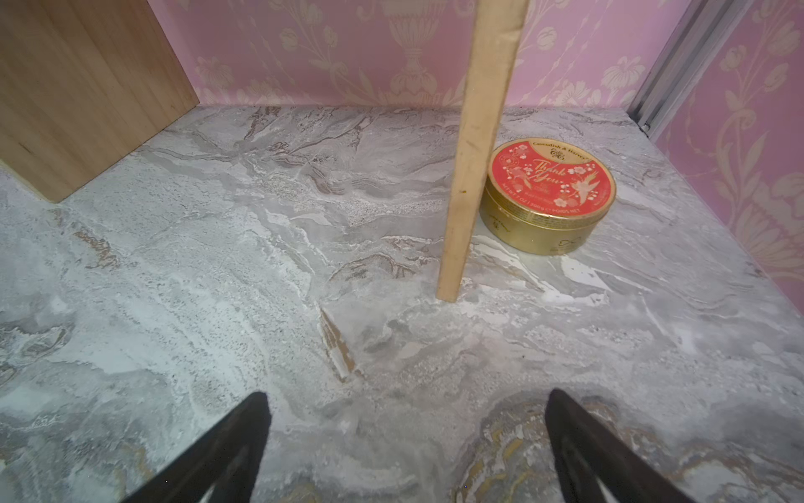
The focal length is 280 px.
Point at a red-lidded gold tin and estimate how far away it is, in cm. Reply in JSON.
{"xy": [551, 189], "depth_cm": 21.5}
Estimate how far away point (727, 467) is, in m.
0.14
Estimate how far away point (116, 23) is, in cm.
28.8
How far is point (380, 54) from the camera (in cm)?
36.8
